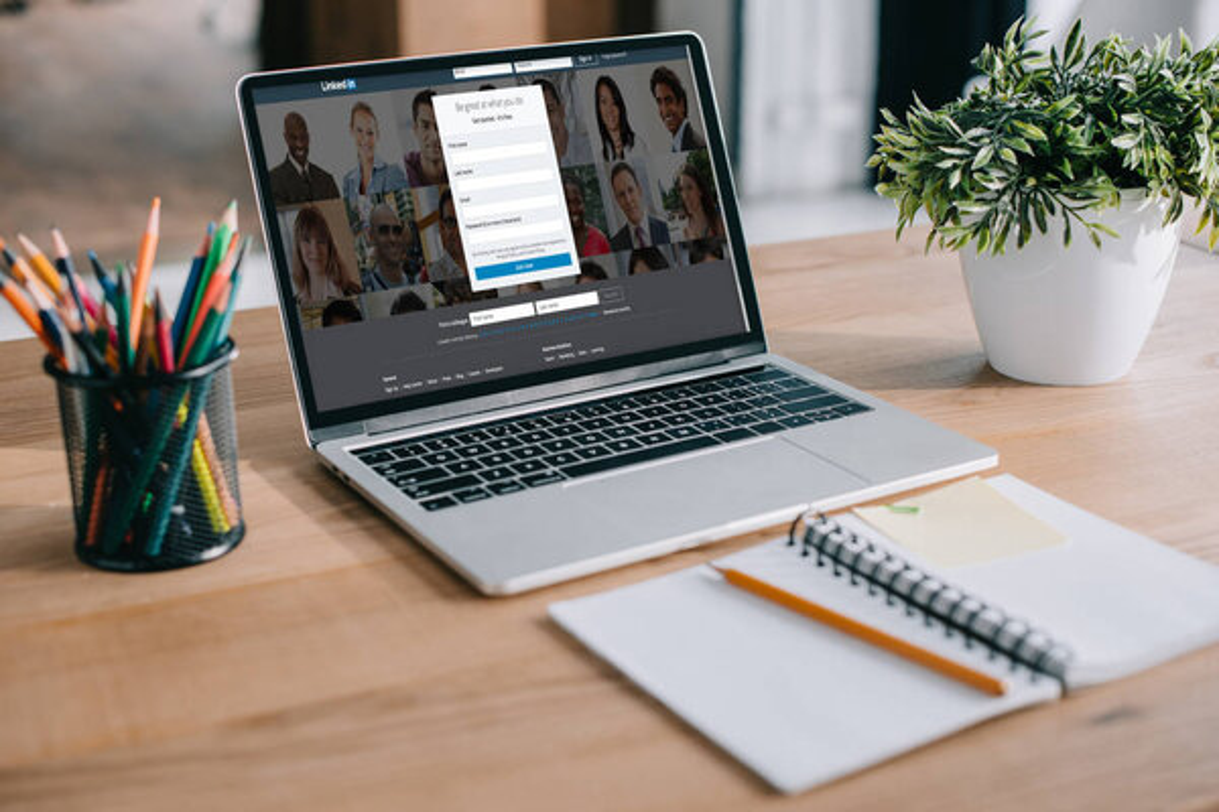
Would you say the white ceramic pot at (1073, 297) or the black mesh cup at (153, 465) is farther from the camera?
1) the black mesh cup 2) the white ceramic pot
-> 2) the white ceramic pot
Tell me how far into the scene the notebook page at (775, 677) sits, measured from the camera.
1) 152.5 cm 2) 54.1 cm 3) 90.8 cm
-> 3) 90.8 cm
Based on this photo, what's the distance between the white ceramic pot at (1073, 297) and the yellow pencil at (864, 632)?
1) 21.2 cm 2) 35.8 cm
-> 2) 35.8 cm
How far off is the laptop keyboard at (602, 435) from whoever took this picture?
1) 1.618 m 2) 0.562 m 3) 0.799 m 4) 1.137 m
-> 4) 1.137 m
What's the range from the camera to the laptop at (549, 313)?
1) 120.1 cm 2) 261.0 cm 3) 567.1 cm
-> 1) 120.1 cm
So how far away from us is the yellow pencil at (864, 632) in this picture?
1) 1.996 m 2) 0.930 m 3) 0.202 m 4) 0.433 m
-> 2) 0.930 m
